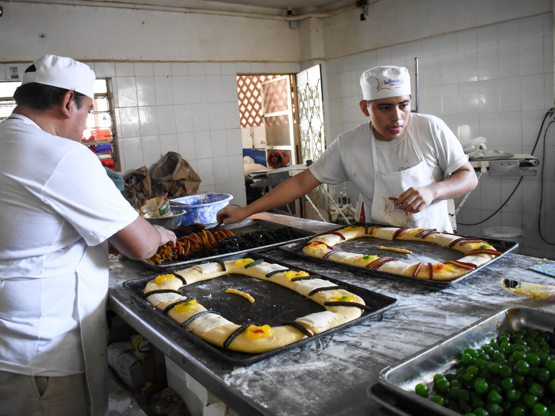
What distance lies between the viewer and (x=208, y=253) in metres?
1.97

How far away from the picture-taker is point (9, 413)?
1.44 metres

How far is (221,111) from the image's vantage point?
5.88 metres

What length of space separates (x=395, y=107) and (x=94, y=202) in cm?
164

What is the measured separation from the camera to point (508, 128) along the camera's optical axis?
15.3 ft

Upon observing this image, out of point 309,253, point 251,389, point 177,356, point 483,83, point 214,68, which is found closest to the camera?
point 251,389

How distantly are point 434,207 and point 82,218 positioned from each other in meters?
1.79

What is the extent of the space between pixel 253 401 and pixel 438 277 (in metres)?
0.83

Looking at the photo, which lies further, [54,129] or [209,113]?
[209,113]

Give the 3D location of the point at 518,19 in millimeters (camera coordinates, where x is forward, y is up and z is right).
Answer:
(4400, 1872, 2390)

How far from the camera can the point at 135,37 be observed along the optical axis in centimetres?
507

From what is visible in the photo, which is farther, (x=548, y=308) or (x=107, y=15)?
(x=107, y=15)

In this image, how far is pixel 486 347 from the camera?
102 centimetres

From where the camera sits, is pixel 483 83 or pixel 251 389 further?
pixel 483 83

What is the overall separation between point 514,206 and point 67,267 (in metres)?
4.69

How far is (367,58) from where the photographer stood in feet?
19.4

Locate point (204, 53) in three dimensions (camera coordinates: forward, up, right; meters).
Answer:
(5.62, 2.00, -0.95)

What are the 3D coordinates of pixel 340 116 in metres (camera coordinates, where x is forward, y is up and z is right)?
(6.49, 1.36, 0.93)

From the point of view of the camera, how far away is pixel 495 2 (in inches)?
178

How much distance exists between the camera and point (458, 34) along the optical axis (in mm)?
4901

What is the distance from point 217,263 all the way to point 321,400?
965 millimetres

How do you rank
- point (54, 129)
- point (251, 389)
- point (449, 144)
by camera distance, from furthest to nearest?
point (449, 144) > point (54, 129) > point (251, 389)

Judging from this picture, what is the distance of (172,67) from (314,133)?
7.32 ft
